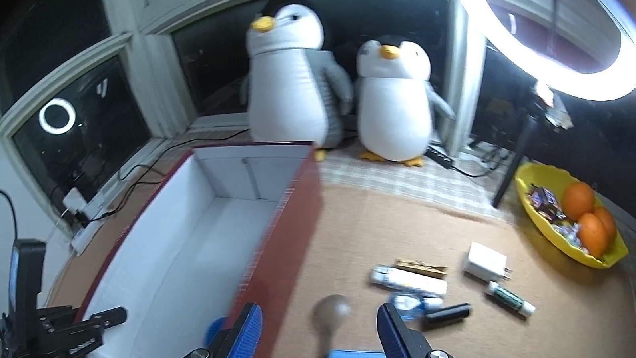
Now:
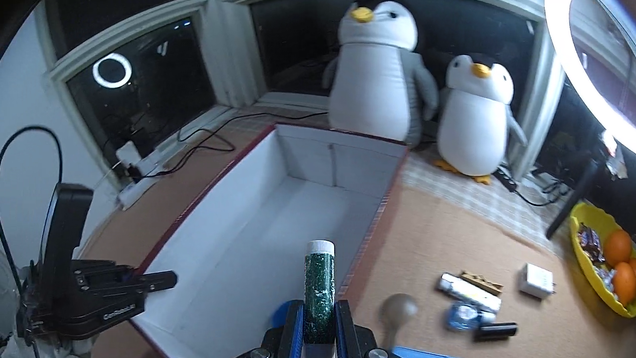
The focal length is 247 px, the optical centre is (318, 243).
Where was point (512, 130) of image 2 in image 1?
[436, 105]
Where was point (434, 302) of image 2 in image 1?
[370, 297]
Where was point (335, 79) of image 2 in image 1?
[250, 93]
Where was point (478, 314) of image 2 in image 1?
[421, 302]
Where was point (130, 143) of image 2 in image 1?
[74, 189]
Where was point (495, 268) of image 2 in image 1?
[437, 250]
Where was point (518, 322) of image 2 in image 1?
[471, 301]
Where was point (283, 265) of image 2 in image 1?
[214, 285]
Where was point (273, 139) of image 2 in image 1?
[193, 163]
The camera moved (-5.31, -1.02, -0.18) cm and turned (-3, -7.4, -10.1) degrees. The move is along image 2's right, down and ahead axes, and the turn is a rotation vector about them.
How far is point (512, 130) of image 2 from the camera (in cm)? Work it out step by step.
In image 1: (436, 105)
Lens distortion: too large to triangulate
Estimated depth ≈ 27.2 cm
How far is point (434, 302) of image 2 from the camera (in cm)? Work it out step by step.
In image 1: (370, 297)
Lens distortion: too large to triangulate
Estimated depth ≈ 25.3 cm
